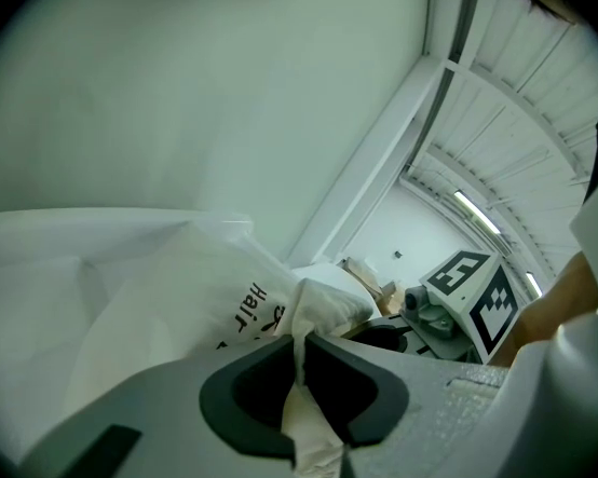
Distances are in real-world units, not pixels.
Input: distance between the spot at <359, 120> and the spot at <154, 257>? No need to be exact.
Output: 1.06 meters
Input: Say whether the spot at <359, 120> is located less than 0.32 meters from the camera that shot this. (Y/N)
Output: N
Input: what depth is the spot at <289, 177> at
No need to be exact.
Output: 0.62 meters
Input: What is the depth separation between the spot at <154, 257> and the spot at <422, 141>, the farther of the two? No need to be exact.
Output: 1.95 meters
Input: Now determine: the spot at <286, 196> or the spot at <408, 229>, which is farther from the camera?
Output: The spot at <408, 229>
